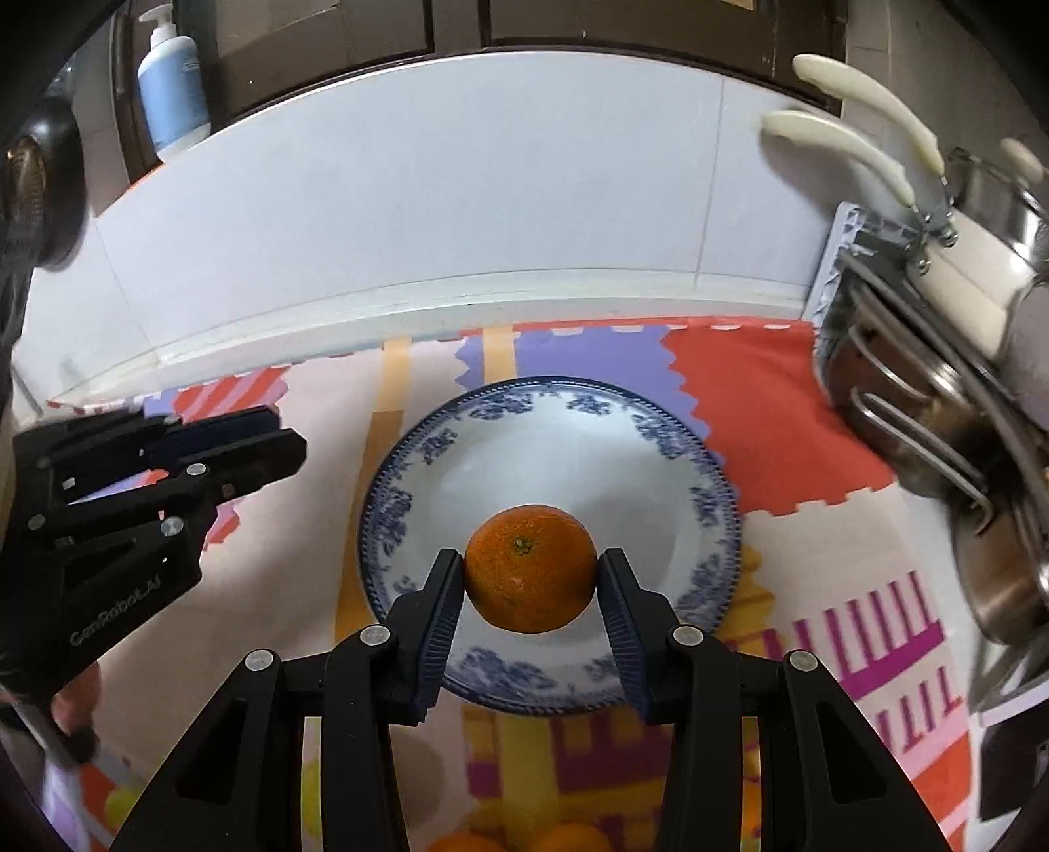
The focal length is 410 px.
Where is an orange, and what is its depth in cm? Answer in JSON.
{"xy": [530, 557], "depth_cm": 11.0}
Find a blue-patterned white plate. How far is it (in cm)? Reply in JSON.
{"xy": [584, 447], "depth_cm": 26.2}
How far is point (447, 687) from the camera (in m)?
0.161
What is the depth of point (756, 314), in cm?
32.3
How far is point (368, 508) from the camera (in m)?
0.224
